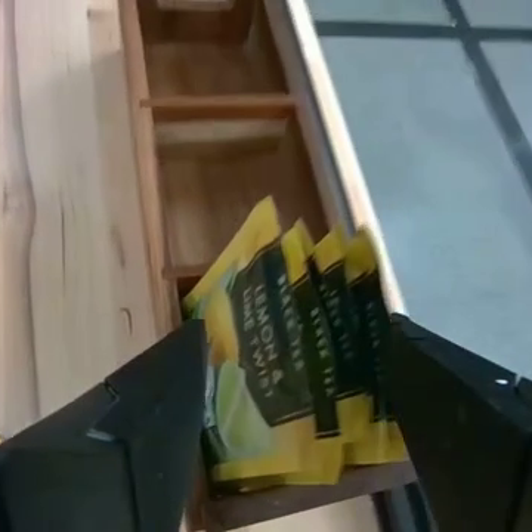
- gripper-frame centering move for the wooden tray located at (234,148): Left 23 mm; up 25 mm.
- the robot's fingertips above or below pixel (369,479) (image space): Above.
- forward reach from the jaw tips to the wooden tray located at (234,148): 142 mm.
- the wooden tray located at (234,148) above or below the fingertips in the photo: Above.
